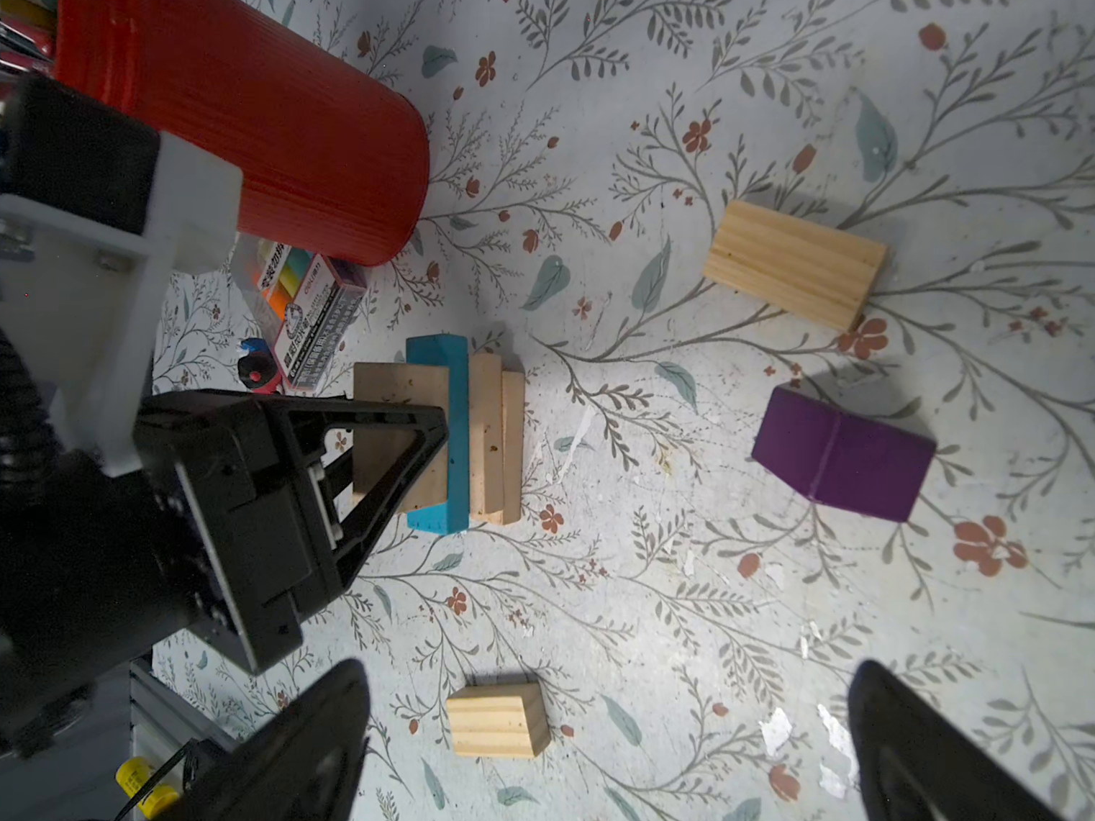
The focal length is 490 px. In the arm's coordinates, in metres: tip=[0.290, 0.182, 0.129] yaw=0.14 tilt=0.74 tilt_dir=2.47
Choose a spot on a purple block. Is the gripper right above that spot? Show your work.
Purple block: at (857, 464)
Going straight down, the gripper lands at: (760, 554)
Offset right in the image ≈ 0.039 m
Offset up in the image ≈ 0.037 m
Image right, in the arm's axes = (cos(yaw), sin(yaw)) = (cos(0.14), sin(0.14)) = (0.990, 0.140)
Image up, in the arm's axes = (-sin(yaw), cos(yaw)) = (-0.140, 0.990)
Move = offset right × image right + offset up × image up = 0.039 × (0.990, 0.140) + 0.037 × (-0.140, 0.990) = (0.033, 0.042) m
Target = tip + move = (0.290, 0.182) + (0.033, 0.042) = (0.323, 0.224) m
Distance to move = √(0.033² + 0.042²) = 0.053 m
Lined up (within 0.02 m)? 0.053 ≥ 0.02, so no
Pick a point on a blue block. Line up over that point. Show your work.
Blue block: at (440, 350)
Going straight down, the gripper lands at: (760, 554)
Offset right in the image ≈ -0.136 m
Offset up in the image ≈ 0.083 m
Image right, in the arm's axes = (cos(yaw), sin(yaw)) = (cos(0.14), sin(0.14)) = (0.990, 0.140)
Image up, in the arm's axes = (-sin(yaw), cos(yaw)) = (-0.140, 0.990)
Move = offset right × image right + offset up × image up = -0.136 × (0.990, 0.140) + 0.083 × (-0.140, 0.990) = (-0.146, 0.063) m
Target = tip + move = (0.290, 0.182) + (-0.146, 0.063) = (0.144, 0.245) m
Distance to move = √((-0.146)² + 0.063²) = 0.159 m
Lined up to begin with (within 0.02 m)? 0.159 ≥ 0.02, so no
